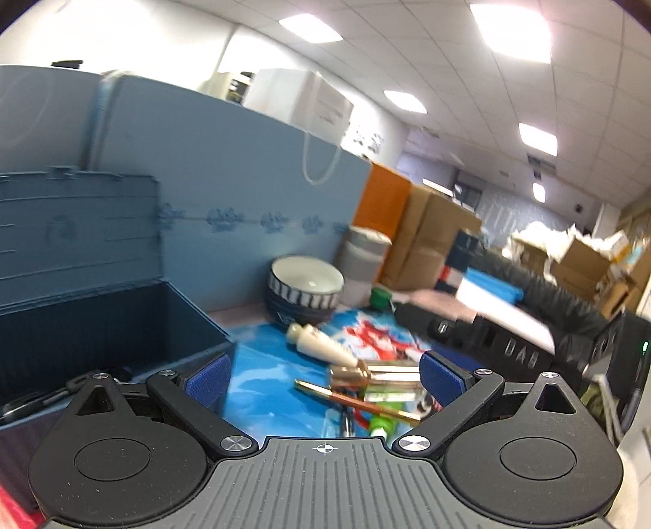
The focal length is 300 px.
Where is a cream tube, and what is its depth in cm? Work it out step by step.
Location: (317, 344)
Endpoints: (316, 359), (328, 336)
Size in pixels = √((328 − 316)² + (359 − 336)²) = 26 px
True size ≈ 3.4 cm
Depth = focal length × true size ÷ size in pixels = 300 × 3.4 ÷ 26 = 39.2 cm
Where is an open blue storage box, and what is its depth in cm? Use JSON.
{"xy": [81, 285], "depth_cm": 18.7}
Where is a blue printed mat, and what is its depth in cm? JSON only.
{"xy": [265, 395], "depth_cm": 30.2}
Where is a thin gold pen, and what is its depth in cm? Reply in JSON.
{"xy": [354, 401], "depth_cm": 30.4}
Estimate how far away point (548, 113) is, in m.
2.339
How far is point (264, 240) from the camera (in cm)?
42.3
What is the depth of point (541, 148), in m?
3.347
